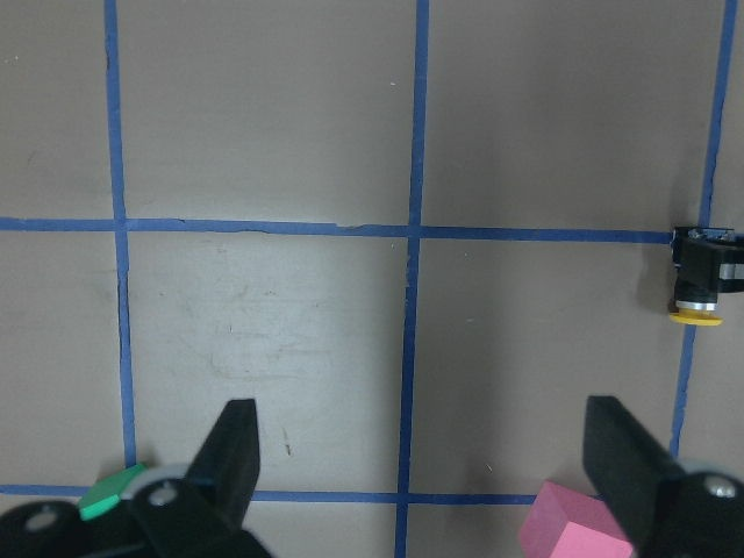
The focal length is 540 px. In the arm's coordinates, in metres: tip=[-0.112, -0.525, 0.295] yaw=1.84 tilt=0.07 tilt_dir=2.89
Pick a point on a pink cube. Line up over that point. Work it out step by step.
Pink cube: pixel (570, 523)
Going straight down, the gripper lands at: (391, 270)
Gap right in the image ≈ 0.136 m
Gap up in the image ≈ -0.195 m
Image right, in the arm's axes = (cos(yaw), sin(yaw)) = (cos(1.84), sin(1.84)) = (-0.266, 0.964)
Image up, in the arm's axes = (-sin(yaw), cos(yaw)) = (-0.964, -0.266)
Move = gap right × image right + gap up × image up = 0.136 × (-0.266, 0.964) + (-0.195) × (-0.964, -0.266) = (0.152, 0.183) m
Goal = tip + move = (-0.112, -0.525) + (0.152, 0.183) = (0.040, -0.342) m
Distance to move = √(0.152² + 0.183²) = 0.238 m
Lined up already (within 0.02 m)? 0.238 ≥ 0.02, so no
